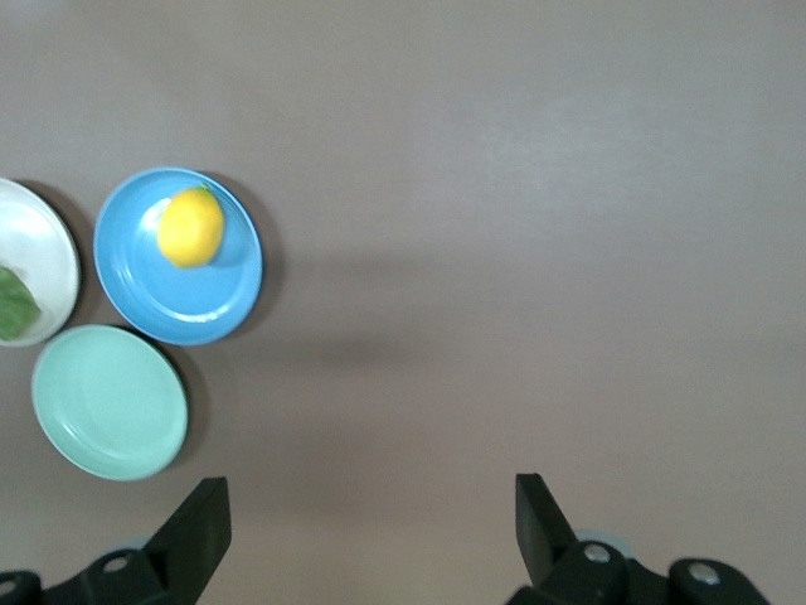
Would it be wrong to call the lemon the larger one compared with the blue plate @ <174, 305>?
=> yes
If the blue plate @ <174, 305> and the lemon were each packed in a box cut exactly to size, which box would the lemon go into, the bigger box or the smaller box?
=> the smaller box
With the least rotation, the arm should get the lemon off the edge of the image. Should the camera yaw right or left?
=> right
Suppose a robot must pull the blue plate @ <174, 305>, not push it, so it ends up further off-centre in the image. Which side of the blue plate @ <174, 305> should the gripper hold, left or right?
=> left
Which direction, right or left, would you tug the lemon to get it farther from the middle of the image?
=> left
